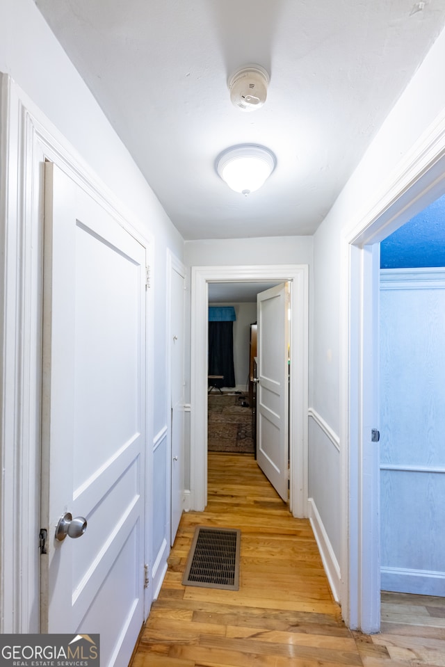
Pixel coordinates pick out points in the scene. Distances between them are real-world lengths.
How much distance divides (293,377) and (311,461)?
2.18ft

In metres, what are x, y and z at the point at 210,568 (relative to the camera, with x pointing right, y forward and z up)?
(-0.08, 1.74, -1.47)

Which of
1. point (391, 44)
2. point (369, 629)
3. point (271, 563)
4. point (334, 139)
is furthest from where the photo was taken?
point (271, 563)

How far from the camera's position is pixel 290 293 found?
232 cm

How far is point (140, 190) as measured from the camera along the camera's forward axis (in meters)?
1.35

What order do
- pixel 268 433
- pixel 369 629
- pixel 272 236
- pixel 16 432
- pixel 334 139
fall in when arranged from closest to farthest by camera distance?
1. pixel 16 432
2. pixel 334 139
3. pixel 369 629
4. pixel 272 236
5. pixel 268 433

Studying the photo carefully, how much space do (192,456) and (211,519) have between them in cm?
49

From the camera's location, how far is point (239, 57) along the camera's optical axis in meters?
0.79

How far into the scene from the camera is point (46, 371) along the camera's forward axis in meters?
0.68

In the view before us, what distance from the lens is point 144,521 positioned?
4.52 ft

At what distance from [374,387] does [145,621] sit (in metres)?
1.62

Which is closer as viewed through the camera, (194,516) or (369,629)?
(369,629)

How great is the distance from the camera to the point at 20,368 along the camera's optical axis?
0.61 m

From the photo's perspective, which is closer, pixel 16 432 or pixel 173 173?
pixel 16 432

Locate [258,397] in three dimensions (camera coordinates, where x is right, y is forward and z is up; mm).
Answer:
(419, 3264, -748)

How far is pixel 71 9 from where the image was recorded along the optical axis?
2.22ft

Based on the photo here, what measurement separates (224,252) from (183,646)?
2.35 metres

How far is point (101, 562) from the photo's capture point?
971 mm

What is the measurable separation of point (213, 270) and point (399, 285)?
1318mm

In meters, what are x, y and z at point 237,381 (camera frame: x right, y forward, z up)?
(0.28, 5.25, -0.90)

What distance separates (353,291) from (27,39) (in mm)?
1418

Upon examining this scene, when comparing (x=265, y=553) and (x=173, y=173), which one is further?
(x=265, y=553)

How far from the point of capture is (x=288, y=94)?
36.1 inches
